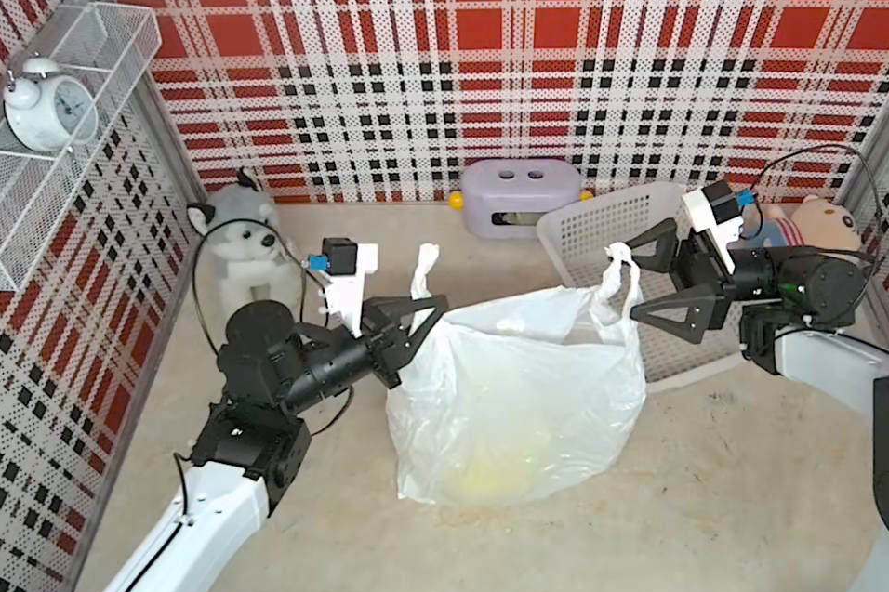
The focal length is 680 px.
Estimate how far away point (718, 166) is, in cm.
123.8
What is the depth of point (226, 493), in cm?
53.3
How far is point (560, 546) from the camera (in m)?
0.859
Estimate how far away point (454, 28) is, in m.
1.011
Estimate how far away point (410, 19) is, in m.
0.998
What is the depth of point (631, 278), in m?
0.693
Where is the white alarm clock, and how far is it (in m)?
(46, 110), 0.709 m
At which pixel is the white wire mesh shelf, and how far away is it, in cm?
(54, 124), 71.2 cm
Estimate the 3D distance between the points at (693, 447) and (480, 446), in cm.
32.3
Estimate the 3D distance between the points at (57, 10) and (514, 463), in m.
0.822
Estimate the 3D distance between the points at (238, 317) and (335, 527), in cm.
41.8
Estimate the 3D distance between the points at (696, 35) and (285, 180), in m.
0.742
